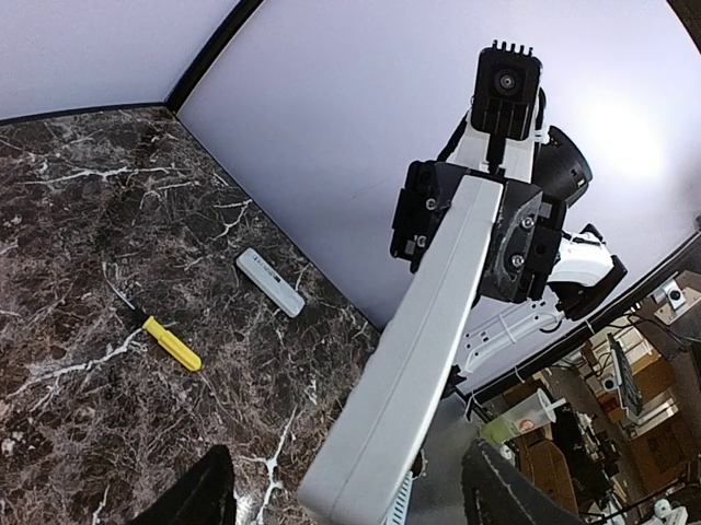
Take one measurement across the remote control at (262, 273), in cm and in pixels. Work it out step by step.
Real size ≈ 13.0 cm
Edges: (242, 253), (299, 310)
Apparent size = √((299 − 242)² + (310 − 253)²) = 81 px
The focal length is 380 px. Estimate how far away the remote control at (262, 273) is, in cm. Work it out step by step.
Distance = focal length × real size / apparent size = 380 × 13.0 / 81 = 61.0 cm
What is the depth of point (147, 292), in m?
0.423
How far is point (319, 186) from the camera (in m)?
0.767
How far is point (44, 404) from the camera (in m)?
0.251
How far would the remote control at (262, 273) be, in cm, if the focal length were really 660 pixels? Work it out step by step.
Distance = focal length × real size / apparent size = 660 × 13.0 / 81 = 105.9 cm
